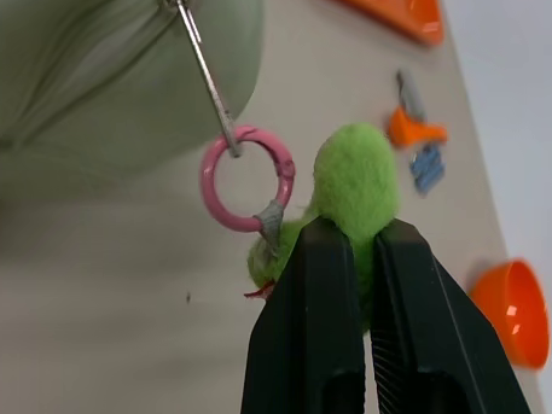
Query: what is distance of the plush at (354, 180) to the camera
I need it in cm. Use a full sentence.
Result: From the viewpoint of this photo, the plush at (354, 180) is 8.7 cm away.
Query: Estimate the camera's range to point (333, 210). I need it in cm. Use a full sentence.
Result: The z-distance from the camera to point (333, 210) is 8.7 cm.
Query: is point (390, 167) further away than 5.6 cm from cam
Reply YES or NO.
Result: YES
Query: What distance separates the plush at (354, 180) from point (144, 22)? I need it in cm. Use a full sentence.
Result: Measured point to point, the plush at (354, 180) and point (144, 22) are 6.5 cm apart.
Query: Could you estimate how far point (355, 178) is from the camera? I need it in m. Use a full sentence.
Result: From the lens, point (355, 178) is about 0.087 m away.
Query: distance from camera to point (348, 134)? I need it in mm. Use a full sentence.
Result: From the viewpoint of this photo, point (348, 134) is 91 mm away.
